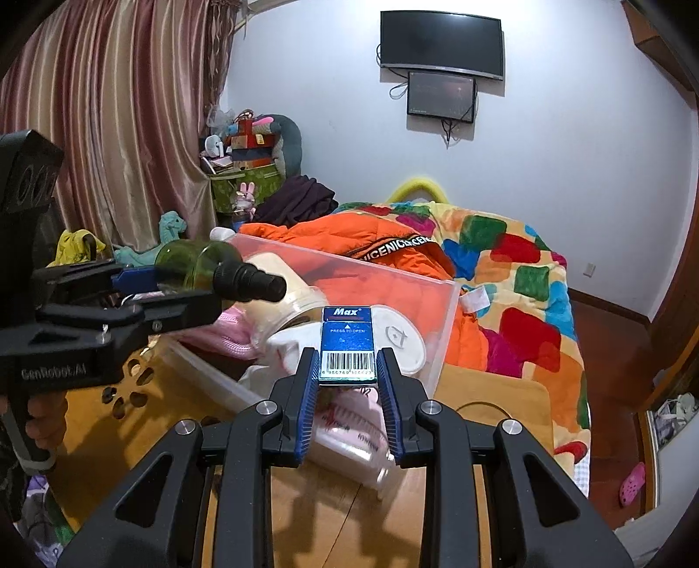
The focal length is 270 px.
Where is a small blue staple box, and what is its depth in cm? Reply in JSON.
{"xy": [348, 363], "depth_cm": 11.8}
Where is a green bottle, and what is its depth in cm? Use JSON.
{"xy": [185, 265], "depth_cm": 13.8}
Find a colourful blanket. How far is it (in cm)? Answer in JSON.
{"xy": [496, 253], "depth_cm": 67.0}
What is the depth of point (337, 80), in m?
1.359
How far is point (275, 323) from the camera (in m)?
0.174
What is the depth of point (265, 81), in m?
1.503
